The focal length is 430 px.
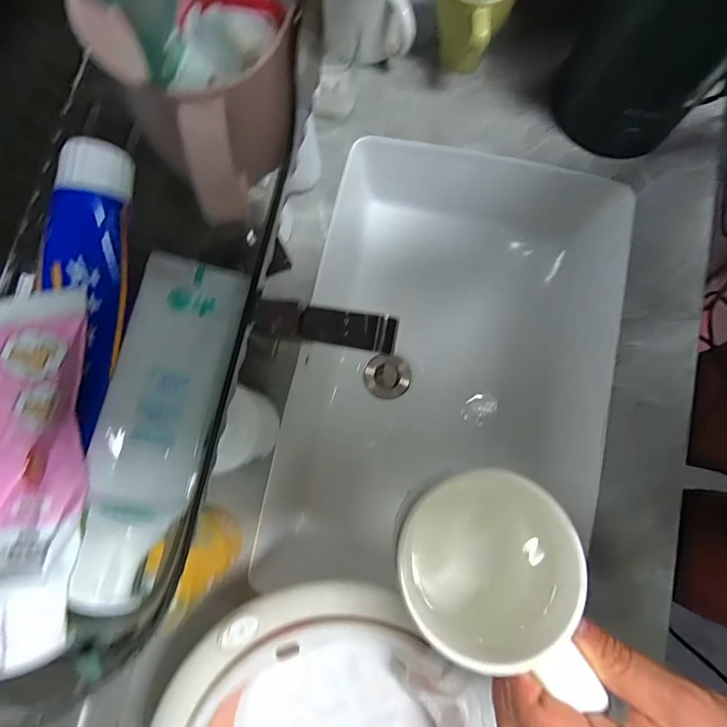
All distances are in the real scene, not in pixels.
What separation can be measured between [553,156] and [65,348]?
51.3 centimetres

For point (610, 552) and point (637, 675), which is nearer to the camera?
point (637, 675)

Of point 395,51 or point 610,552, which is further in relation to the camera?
point 395,51

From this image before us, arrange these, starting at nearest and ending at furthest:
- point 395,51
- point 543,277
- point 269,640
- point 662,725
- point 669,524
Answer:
1. point 662,725
2. point 269,640
3. point 669,524
4. point 395,51
5. point 543,277

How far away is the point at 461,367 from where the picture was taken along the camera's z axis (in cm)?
57.8

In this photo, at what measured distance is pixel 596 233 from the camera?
1.676ft

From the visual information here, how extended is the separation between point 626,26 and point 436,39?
206mm

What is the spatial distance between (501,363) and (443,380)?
8.1 centimetres

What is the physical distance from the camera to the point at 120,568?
15.3 cm

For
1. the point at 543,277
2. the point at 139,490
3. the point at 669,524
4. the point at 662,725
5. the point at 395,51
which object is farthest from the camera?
the point at 543,277

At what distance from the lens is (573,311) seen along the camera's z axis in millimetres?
546

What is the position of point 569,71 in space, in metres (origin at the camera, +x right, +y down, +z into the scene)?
(0.234, -0.331, 0.486)

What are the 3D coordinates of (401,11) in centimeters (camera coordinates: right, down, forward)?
(3.7, -34.9, 42.6)

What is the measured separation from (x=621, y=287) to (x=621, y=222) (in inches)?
3.03

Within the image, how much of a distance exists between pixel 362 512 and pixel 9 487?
0.417 meters

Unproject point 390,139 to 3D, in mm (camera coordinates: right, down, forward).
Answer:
(30, -255, 487)

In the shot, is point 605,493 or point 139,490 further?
point 605,493

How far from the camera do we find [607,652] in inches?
7.92

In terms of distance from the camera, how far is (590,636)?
8.11 inches

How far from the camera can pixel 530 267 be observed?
21.31 inches

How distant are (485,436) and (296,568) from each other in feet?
0.919

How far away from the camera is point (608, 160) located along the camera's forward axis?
0.487 m

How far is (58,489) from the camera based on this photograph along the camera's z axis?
0.152 meters
